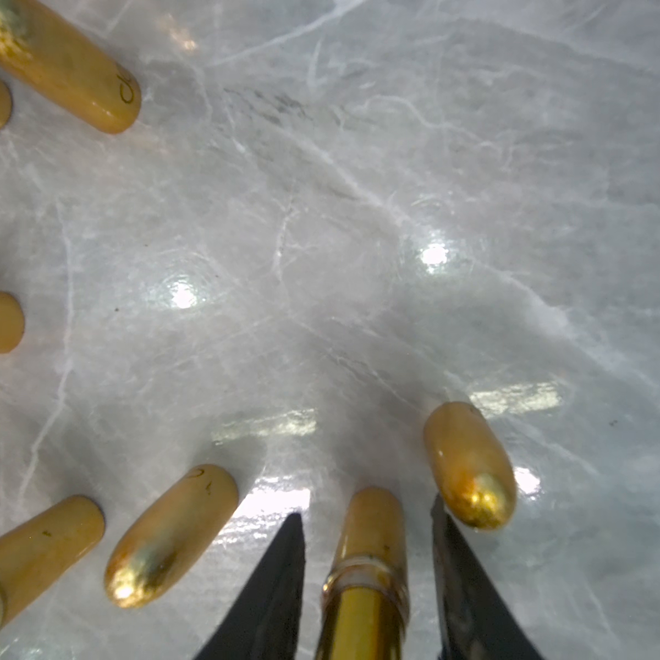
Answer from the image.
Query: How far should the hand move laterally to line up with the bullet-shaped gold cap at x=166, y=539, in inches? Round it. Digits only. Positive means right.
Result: -2
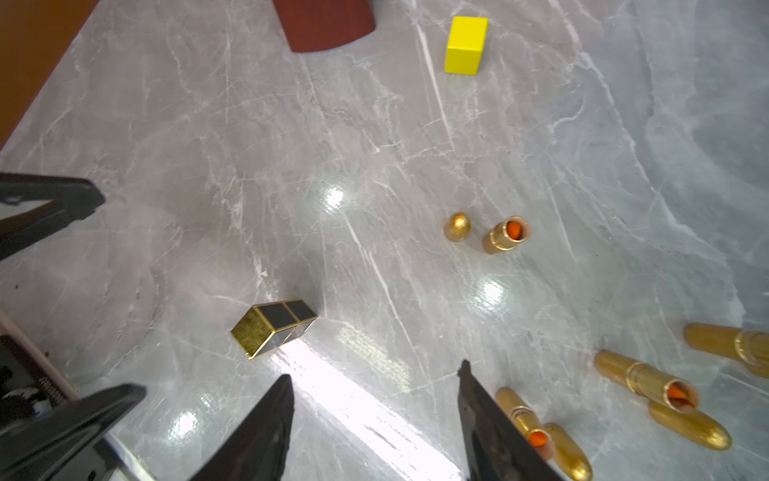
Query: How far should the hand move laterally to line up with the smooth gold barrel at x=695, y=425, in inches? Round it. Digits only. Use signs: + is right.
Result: +8
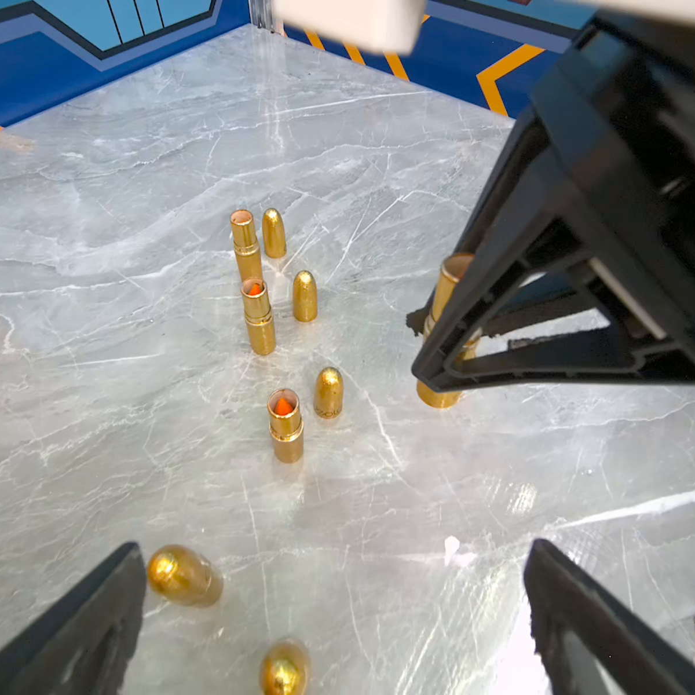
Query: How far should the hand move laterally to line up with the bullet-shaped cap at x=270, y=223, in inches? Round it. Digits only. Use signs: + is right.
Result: -2
